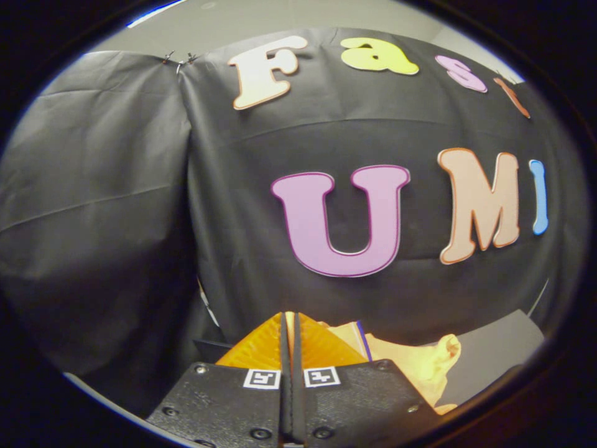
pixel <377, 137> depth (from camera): 38 centimetres.
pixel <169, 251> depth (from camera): 41 centimetres.
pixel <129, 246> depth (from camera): 30 centimetres.
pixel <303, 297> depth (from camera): 51 centimetres.
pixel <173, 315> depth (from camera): 41 centimetres.
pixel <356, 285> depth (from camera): 46 centimetres.
